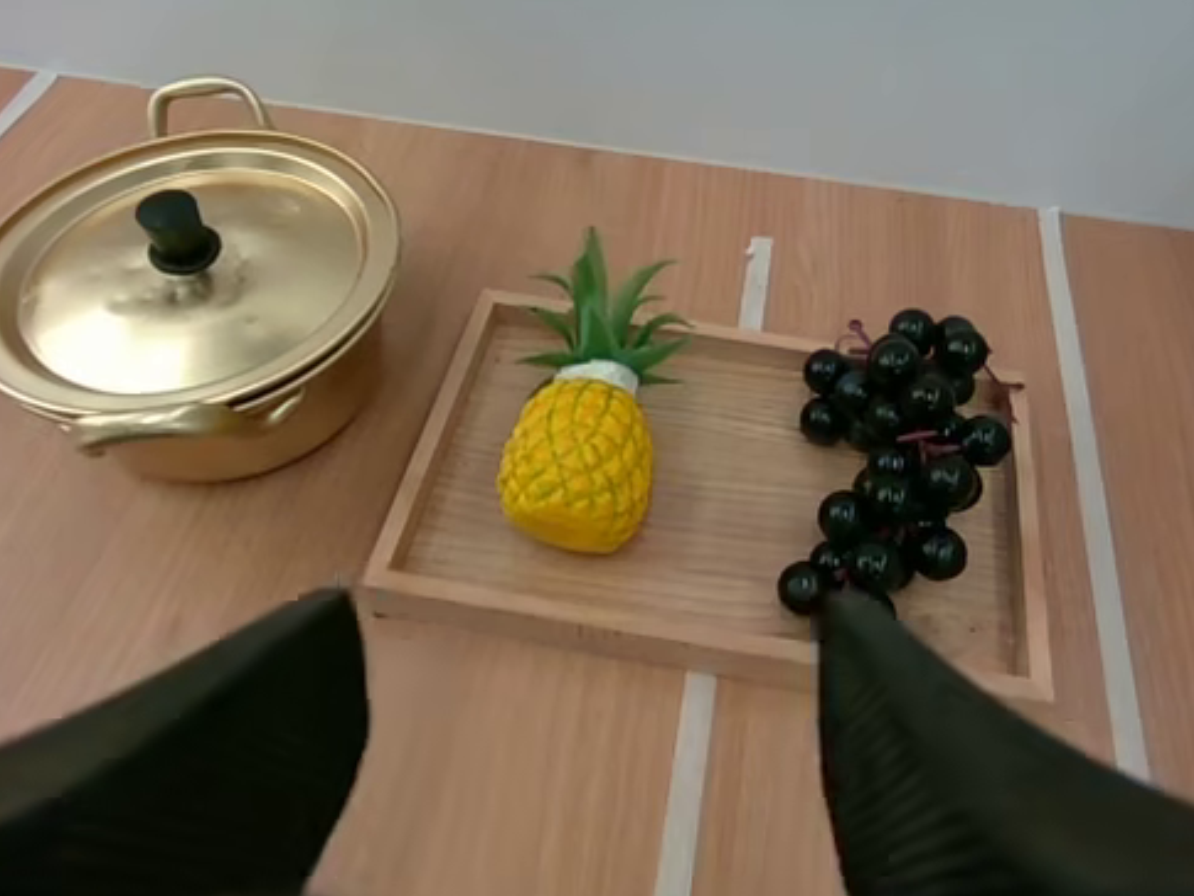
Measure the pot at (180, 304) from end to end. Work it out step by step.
Real size ~ 16.7 cm
Edge pixels: (54, 184), (358, 410)
Size in pixels = sqrt((358 - 54)**2 + (410 - 184)**2) = 379 px
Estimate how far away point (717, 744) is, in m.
0.352
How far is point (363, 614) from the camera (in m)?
0.377
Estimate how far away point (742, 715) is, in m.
0.360
